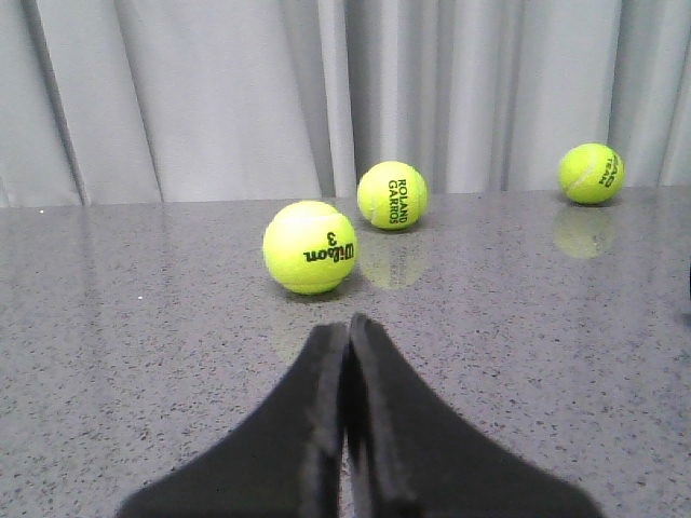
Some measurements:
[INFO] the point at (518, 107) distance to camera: 659 mm.
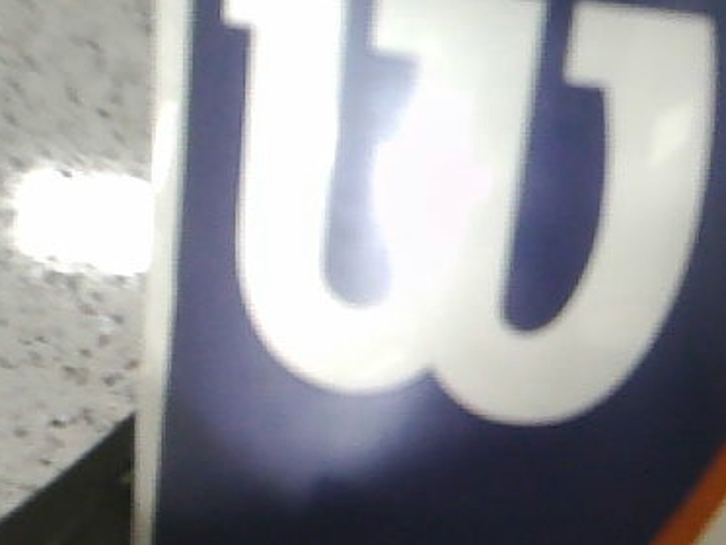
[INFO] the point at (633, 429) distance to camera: 68 mm.
